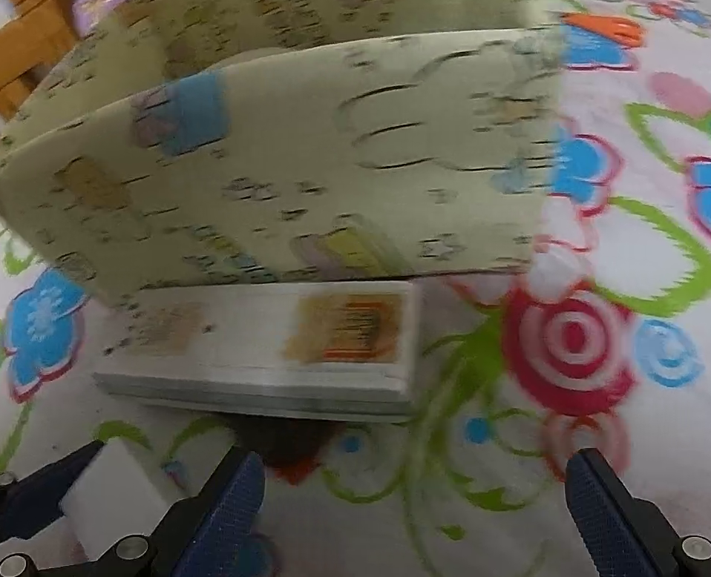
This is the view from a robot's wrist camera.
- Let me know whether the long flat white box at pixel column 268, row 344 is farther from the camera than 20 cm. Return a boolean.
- false
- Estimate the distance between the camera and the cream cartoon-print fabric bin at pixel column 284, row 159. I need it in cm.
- around 11.8 cm
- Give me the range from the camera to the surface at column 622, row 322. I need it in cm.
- around 14.5 cm
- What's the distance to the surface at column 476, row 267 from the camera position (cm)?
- around 15.6 cm
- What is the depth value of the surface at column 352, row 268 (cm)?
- around 16.0 cm
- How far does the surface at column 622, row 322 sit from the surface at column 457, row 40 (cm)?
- around 11.5 cm
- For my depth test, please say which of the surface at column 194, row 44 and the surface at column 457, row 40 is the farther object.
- the surface at column 194, row 44
